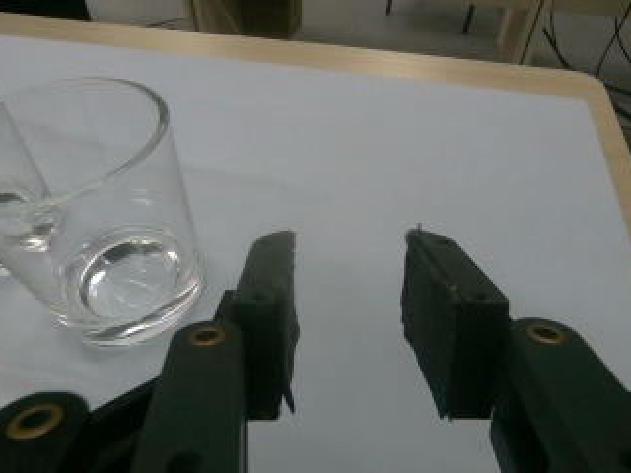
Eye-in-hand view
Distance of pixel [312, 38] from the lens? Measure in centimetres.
That's 199.8 cm.
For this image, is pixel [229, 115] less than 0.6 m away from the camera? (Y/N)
Y
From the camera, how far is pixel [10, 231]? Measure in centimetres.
Its depth is about 11.8 cm.
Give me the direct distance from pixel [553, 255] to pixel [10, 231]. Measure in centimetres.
It's about 22.2 cm.
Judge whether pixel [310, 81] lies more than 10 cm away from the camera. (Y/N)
Y
